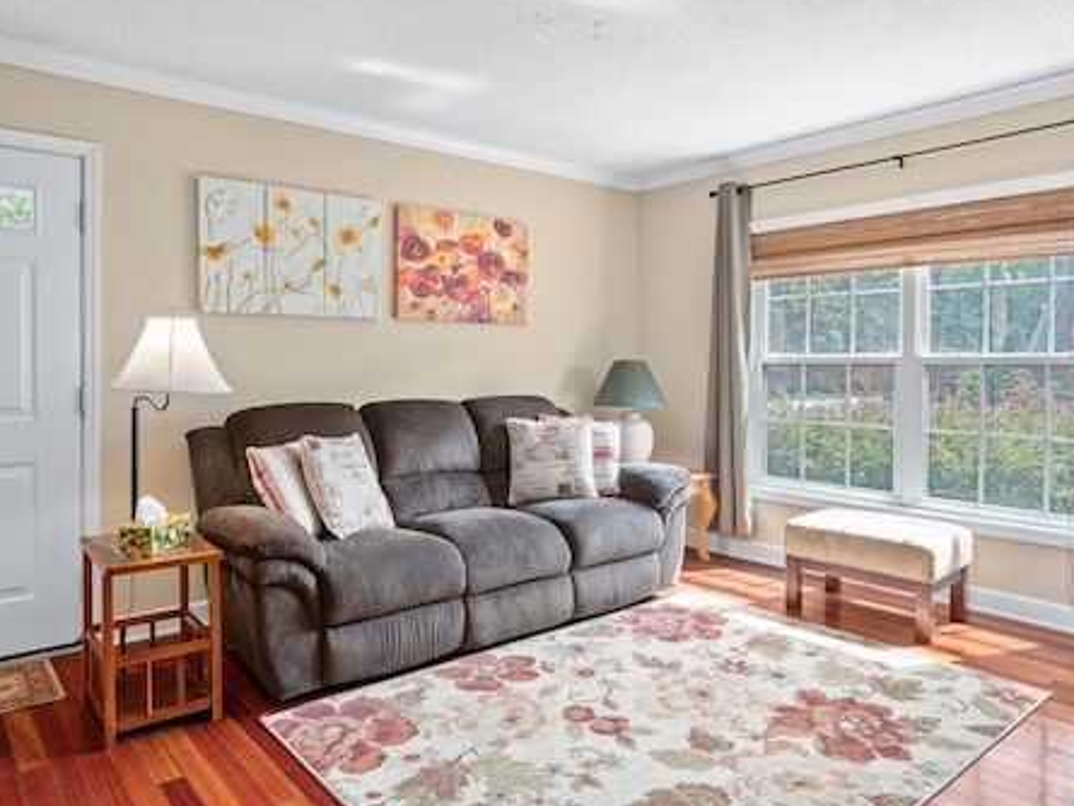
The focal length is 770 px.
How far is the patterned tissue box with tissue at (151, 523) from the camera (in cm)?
259.0
